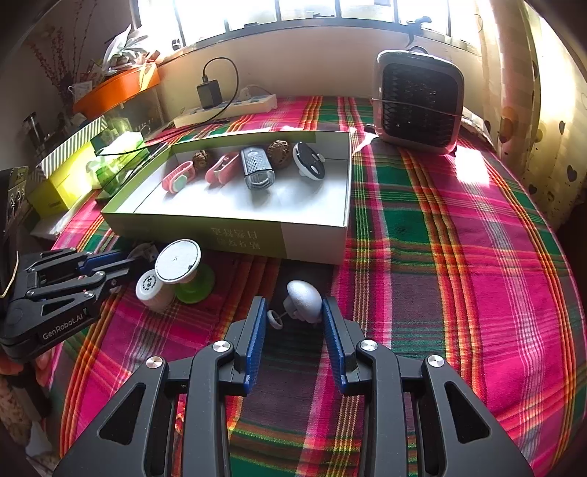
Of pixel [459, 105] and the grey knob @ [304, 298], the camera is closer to the grey knob @ [304, 298].
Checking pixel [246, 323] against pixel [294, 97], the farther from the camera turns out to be pixel [294, 97].
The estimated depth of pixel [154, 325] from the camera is 13 centimetres.
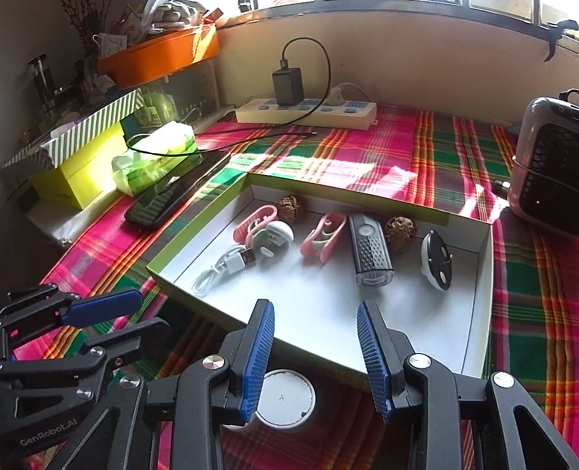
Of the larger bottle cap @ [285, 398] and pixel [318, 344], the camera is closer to the larger bottle cap @ [285, 398].
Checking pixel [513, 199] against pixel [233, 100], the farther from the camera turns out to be pixel [233, 100].
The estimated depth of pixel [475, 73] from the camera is 37 centimetres.
